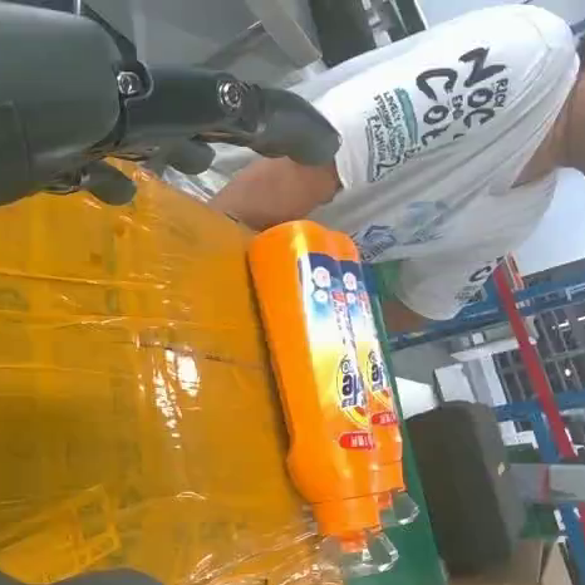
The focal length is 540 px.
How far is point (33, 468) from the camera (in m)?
0.256
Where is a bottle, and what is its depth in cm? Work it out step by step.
Location: (295, 269)
Edges: (283, 407), (362, 391)
Apparent span = sqrt((362 - 283)^2 + (407 - 391)^2) = 81 px
True span ≈ 6.8 cm
Distance from the camera = focal length * true span / apparent span = 540 * 6.8 / 81 = 45.3 cm
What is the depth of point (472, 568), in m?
0.730
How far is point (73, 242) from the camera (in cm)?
32.7
